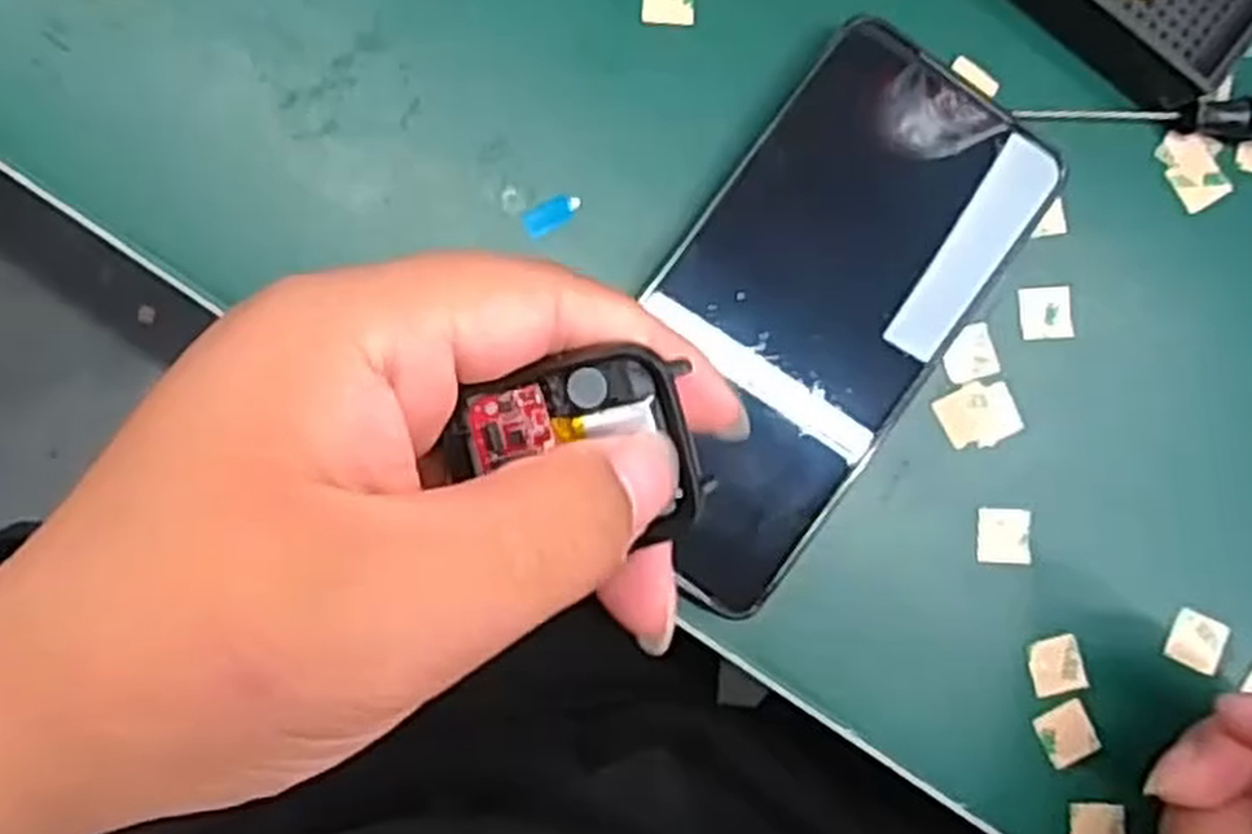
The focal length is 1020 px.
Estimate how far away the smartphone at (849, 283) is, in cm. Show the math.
Edges: (1019, 127), (682, 593)
Real size parallel to the image plane ≈ 16.5 cm
Size in pixels = √((1019 - 682)² + (593 - 127)²) = 575 px
Distance = focal length × real size / size in pixels = 1020 × 16.5 / 575 = 29.3 cm
